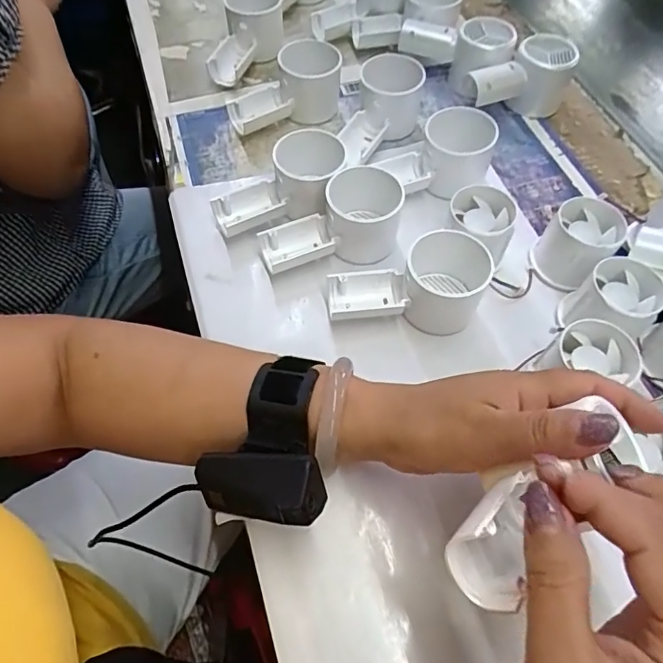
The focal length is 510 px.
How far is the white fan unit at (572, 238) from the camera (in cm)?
39.8
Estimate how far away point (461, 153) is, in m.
0.414
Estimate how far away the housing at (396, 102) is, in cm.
47.8
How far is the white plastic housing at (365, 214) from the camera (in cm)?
40.3
